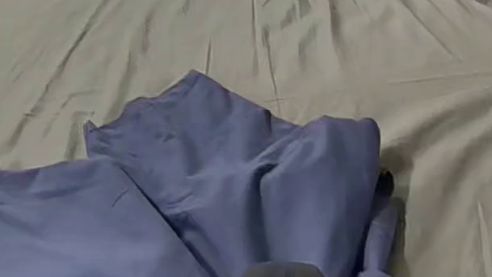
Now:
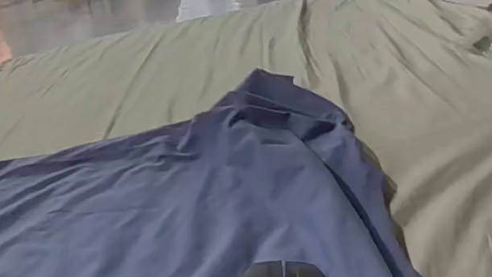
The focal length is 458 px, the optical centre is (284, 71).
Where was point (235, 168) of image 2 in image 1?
[210, 91]
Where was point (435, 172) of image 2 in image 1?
[427, 123]
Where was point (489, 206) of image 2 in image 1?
[482, 169]
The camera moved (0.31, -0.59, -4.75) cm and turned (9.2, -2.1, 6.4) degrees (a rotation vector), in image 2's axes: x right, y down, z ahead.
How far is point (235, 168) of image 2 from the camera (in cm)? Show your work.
Same point in image 1: (210, 91)
Lens distortion: small
With the camera's turn undone = (210, 91) rotated by (-9.2, 2.1, -6.4) degrees = (233, 173)
Parallax in y = 173 - 168 = 5 px, too small to triangulate
Depth by eye ~ 51.2 cm
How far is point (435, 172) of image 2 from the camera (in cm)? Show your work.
Same point in image 1: (427, 123)
Lens distortion: too large to triangulate
Depth by eye ~ 45.6 cm
